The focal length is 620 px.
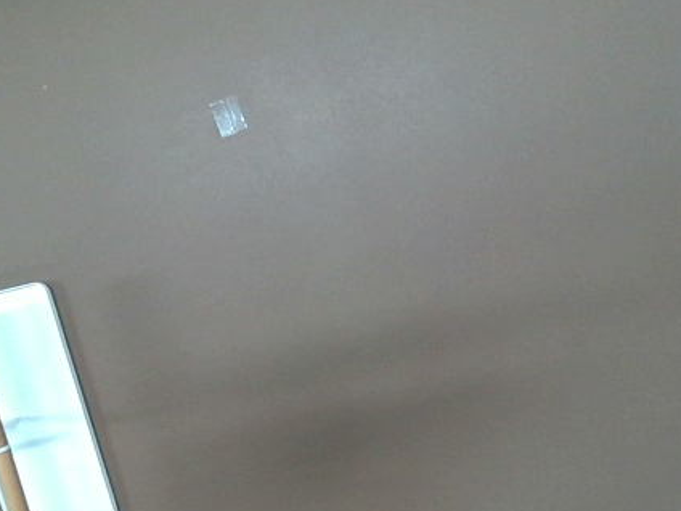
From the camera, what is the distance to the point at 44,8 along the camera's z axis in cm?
54.6

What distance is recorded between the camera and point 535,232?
0.562 meters

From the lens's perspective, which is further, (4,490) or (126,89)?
(126,89)

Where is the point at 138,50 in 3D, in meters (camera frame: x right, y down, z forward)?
(-0.175, -0.176, 0.549)

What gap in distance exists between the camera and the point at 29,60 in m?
0.549

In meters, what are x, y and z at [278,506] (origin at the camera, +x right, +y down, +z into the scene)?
(-0.060, 0.242, 0.578)

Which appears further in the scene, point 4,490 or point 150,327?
point 150,327

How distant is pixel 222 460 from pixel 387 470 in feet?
0.517

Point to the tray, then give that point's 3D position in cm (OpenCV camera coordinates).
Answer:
(44, 402), at (-28.1, 13.9, 56.8)

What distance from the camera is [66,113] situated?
0.552 meters

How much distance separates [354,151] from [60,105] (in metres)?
0.262

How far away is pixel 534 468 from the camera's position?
1.892 ft

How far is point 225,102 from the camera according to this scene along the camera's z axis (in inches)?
21.75

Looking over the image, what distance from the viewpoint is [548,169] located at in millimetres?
558

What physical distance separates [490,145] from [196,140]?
0.257 m

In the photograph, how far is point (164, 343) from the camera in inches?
22.31

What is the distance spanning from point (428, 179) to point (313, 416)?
240 millimetres
